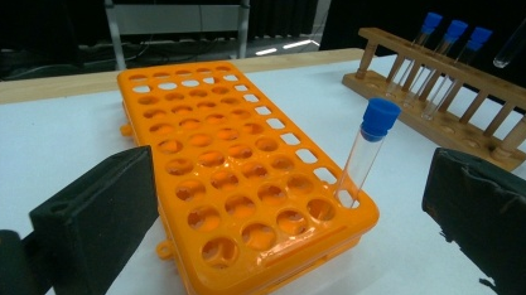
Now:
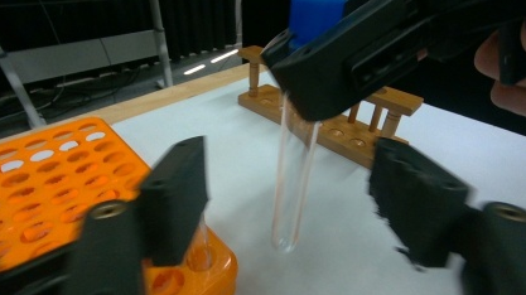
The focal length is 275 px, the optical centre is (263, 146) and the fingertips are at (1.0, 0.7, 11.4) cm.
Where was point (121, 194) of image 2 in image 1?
[265, 129]
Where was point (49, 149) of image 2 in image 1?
[195, 79]
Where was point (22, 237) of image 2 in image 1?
[189, 140]
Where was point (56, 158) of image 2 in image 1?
[202, 87]
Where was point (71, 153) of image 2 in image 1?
[214, 86]
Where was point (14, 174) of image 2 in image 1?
[171, 93]
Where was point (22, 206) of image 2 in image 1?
[184, 117]
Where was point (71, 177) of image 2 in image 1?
[219, 105]
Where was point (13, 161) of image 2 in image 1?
[168, 83]
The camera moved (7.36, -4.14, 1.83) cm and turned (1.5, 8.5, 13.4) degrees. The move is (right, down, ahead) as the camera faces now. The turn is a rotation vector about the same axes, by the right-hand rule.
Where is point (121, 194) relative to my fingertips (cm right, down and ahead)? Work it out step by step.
Same point in image 1: (265, 129)
Lens distortion: small
With the camera's turn undone = (265, 129) rotated by (-1.5, -8.5, -13.4) degrees = (221, 141)
Disparity in x = 221 - 121 = 100 px
Pixels from centre = 221 - 263 = -42 px
Depth = (focal length · move right - pixels from centre · move ahead) / disparity = (275 · 7.36 - (-42) · 1.83) / 100 = (2024 - (-76.86)) / 100 = 2100.86 / 100 = 21.0 cm
Right of the camera = (x - centre x) · depth / focal length = (121 - 263) · 21.0 / 275 = -10.8 cm
Down from the camera = (y - centre y) · depth / focal length = (194 - 146) · 21.0 / 275 = 3.7 cm
Offset = (right, down, depth) - fingertips = (-10.8, 3.7, 21.0) - (1.0, 0.7, 11.4) = (-11.8, 3.0, 9.6) cm
Would closing now pinch that exact spot? no
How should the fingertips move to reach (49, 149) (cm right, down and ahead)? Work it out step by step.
Same point in image 1: (195, 79)
Lens distortion: small
With the camera's turn undone = (195, 79) rotated by (-1.5, -8.5, -13.4) degrees = (137, 106)
Disparity in x = 137 - 49 = 88 px
Pixels from centre = 137 - 263 = -126 px
Depth = (focal length · move right - pixels from centre · move ahead) / disparity = (275 · 7.36 - (-126) · 1.83) / 88 = (2024 - (-230.58)) / 88 = 2254.58 / 88 = 25.6 cm
Right of the camera ≈ -20.2 cm
Down from the camera ≈ 0.3 cm
Offset = (right, down, depth) - fingertips = (-20.2, 0.3, 25.6) - (1.0, 0.7, 11.4) = (-21.2, -0.4, 14.2) cm
Would closing now pinch that exact spot? no
